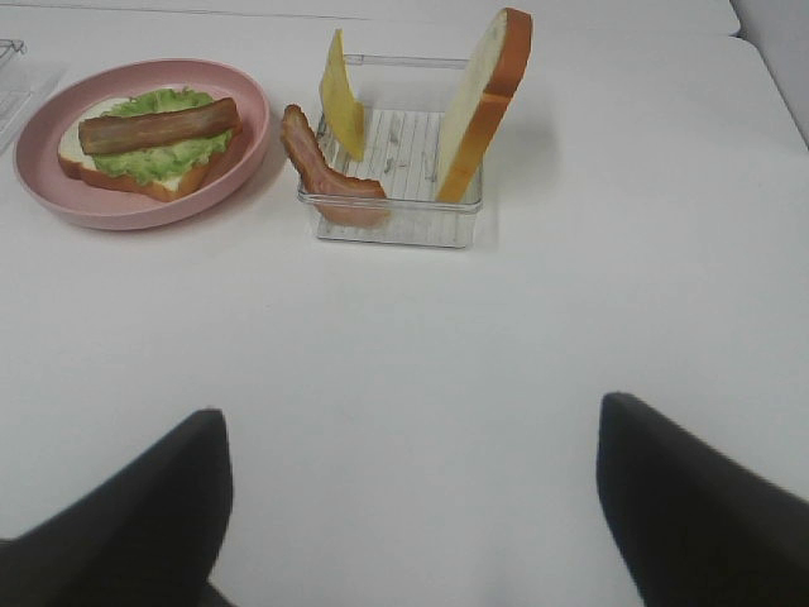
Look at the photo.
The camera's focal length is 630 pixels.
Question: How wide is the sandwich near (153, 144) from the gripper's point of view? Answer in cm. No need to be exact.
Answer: 12

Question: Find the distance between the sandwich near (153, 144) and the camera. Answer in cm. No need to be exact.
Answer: 52

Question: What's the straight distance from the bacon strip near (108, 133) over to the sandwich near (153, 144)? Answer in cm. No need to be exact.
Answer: 4

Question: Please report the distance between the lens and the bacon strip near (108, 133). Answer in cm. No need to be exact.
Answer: 52

